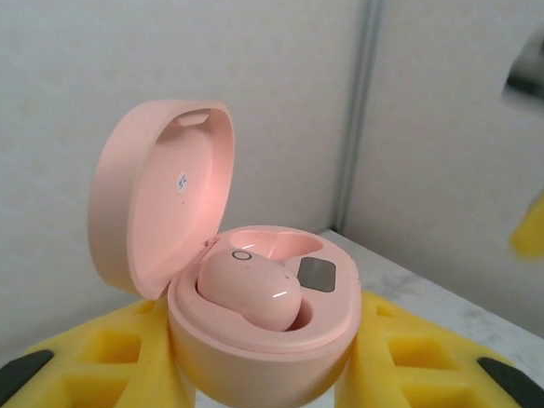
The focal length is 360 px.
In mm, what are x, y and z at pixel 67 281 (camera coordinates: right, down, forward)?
(-295, 112, 511)

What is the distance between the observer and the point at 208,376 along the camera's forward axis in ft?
0.207

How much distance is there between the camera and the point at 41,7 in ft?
1.230

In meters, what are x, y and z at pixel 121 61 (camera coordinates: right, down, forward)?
(-0.190, -0.180, 0.450)

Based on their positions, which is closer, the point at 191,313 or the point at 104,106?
the point at 191,313

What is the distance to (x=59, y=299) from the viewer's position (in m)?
0.512

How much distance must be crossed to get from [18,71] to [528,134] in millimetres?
743

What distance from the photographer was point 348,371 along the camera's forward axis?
2.74 inches

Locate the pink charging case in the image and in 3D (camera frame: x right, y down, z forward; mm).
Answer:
(263, 353), at (-1, 24, 58)

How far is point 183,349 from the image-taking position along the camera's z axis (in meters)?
0.065

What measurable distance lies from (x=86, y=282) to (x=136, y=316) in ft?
1.748

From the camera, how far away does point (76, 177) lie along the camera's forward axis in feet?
1.528

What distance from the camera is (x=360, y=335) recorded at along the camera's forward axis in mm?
68

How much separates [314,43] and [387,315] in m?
0.678

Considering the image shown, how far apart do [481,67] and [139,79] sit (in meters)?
0.571

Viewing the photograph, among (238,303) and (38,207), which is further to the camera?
(38,207)

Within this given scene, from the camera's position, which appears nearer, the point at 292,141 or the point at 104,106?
the point at 104,106

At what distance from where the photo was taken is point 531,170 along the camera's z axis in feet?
2.044
